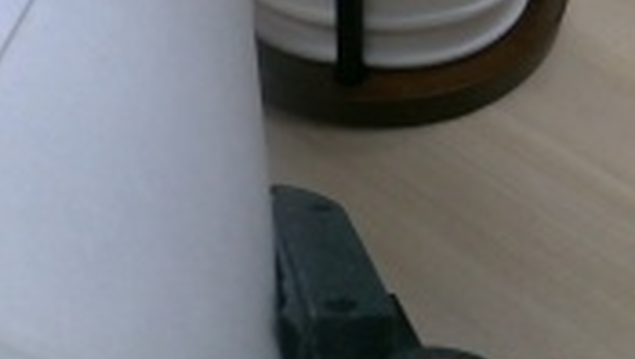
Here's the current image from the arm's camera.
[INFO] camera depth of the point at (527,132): 213 millimeters.
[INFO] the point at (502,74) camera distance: 212 millimeters.
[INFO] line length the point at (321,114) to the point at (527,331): 74 millimeters.
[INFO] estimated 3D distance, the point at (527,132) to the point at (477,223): 32 millimeters.
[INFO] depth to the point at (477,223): 195 millimeters.
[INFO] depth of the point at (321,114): 211 millimeters.
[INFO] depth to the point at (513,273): 186 millimeters.
